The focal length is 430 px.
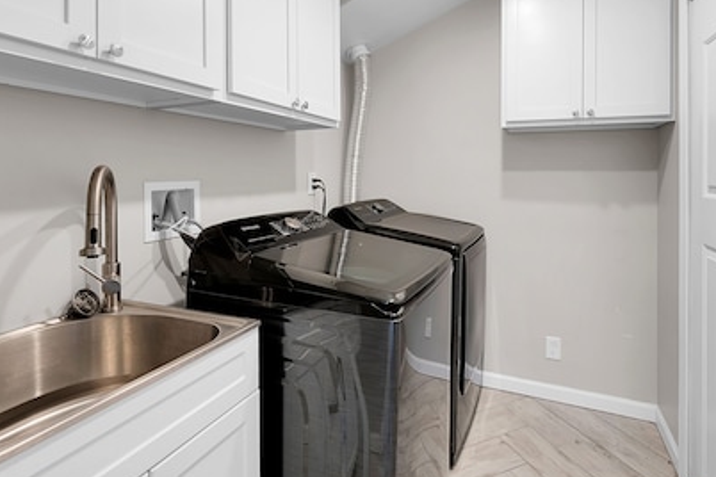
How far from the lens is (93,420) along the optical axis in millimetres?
846

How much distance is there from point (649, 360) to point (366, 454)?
1960 mm

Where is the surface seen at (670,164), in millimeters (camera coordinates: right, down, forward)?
(1510, -360, 1936)

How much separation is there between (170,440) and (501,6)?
2592 millimetres

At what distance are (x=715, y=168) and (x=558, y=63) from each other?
0.98 m

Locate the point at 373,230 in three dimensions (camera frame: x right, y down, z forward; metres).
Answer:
(0.09, -0.05, 2.17)

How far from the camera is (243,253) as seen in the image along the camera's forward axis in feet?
4.79

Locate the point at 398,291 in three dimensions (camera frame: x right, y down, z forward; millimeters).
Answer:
(119, 138, 1217)

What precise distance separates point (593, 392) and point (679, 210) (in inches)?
49.2

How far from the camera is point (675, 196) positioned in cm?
187

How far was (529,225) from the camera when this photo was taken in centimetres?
258

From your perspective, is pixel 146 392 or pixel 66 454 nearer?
pixel 66 454

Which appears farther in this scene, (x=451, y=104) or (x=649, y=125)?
(x=451, y=104)

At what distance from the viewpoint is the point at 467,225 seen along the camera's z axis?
2.51 m

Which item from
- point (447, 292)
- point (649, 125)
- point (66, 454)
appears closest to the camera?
point (66, 454)

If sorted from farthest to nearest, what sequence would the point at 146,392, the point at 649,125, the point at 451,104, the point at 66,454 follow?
1. the point at 451,104
2. the point at 649,125
3. the point at 146,392
4. the point at 66,454

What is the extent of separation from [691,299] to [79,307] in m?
2.21

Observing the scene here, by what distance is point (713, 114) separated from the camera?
144cm

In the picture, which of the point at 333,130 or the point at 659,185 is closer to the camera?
the point at 659,185

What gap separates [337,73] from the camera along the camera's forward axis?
6.68 feet

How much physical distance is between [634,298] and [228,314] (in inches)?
85.6

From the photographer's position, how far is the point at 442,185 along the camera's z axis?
2783 millimetres

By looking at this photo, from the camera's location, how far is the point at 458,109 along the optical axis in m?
2.66
